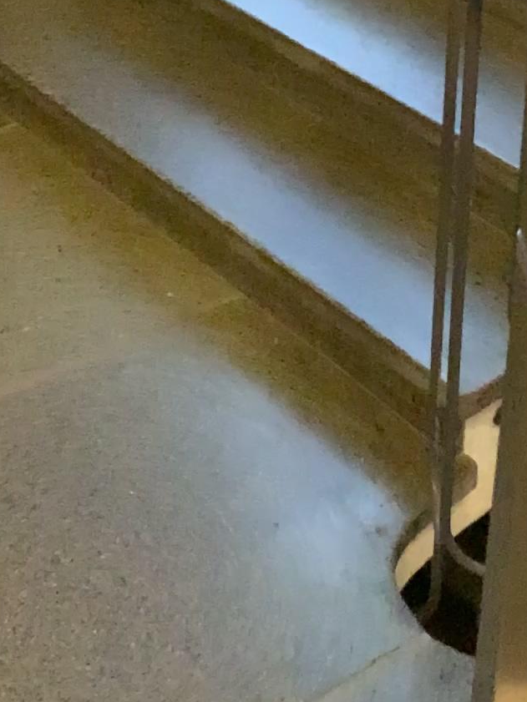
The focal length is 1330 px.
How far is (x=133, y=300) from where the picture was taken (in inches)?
88.5

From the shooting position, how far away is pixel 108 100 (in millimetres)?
2589

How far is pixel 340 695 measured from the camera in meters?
1.67

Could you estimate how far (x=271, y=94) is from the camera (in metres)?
2.48

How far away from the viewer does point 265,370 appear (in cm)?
211

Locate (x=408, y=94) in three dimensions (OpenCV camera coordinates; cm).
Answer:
(24, -42, 215)

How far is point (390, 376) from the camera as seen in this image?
82.1 inches

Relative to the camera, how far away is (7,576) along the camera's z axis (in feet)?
5.96

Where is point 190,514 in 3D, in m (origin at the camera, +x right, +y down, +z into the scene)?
(-0.10, 0.22, 1.90)

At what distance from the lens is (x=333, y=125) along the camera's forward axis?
93.5 inches

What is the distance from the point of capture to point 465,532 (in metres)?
1.81
